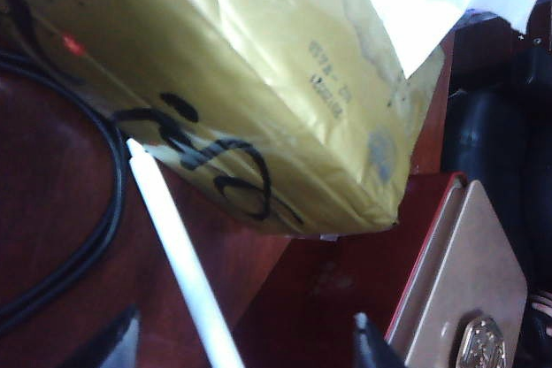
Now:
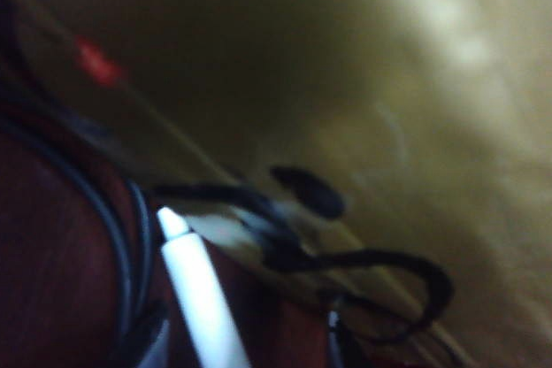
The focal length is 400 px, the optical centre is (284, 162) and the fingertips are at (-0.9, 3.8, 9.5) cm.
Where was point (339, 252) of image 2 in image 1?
[209, 145]
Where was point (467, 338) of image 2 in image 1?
[289, 194]
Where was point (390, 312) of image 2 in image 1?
[251, 186]
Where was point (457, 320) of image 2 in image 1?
[277, 181]
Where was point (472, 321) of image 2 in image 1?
[282, 179]
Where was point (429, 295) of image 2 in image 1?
[257, 165]
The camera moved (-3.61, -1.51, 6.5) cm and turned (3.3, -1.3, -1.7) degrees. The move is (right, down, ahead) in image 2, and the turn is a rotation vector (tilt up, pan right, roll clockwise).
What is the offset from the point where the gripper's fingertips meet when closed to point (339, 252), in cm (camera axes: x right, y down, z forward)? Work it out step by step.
Match in image 1: (209, 145)
Lens distortion: small
With the camera's turn undone = (209, 145) rotated by (-3.3, 1.3, 1.7) degrees = (219, 166)
Parallax in x = 219 − 339 = -120 px
Pixels from centre = 219 − 284 = -65 px
Depth = (focal length × move right − pixels from centre × move ahead) / parallax = (400 × (-3.61) − (-65) × 6.5) / (-120) = (-1444 − (-422.5)) / (-120) = -1021.5 / (-120) = 8.5 cm
Right of the camera = (x − centre x) × depth / focal length = (339 − 284) × 8.5 / 400 = 1.2 cm
Down from the camera = (y − centre y) × depth / focal length = (252 − 162) × 8.5 / 400 = 1.9 cm
From the fingertips = (right, down, depth) − fingertips = (1.2, 1.9, 8.5) − (-0.9, 3.8, 9.5) = (2.1, -1.9, -1.0) cm
Would closing now pinch that exact spot? no
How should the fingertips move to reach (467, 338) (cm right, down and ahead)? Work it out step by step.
Match in image 1: (289, 194)
Lens distortion: small
With the camera's turn undone = (289, 194) rotated by (-3.3, 1.3, 1.7) degrees = (297, 218)
Parallax in x = 297 − 467 = -170 px
Pixels from centre = 297 − 284 = 13 px
Depth = (focal length × move right − pixels from centre × move ahead) / parallax = (400 × (-3.61) − 13 × 6.5) / (-170) = (-1444 − 84.5) / (-170) = -1528.5 / (-170) = 9.0 cm
Right of the camera = (x − centre x) × depth / focal length = (467 − 284) × 9.0 / 400 = 4.1 cm
Down from the camera = (y − centre y) × depth / focal length = (338 − 162) × 9.0 / 400 = 4.0 cm
From the fingertips = (right, down, depth) − fingertips = (4.1, 4.0, 9.0) − (-0.9, 3.8, 9.5) = (5.0, 0.2, -0.5) cm
Would closing now pinch that exact spot? maybe
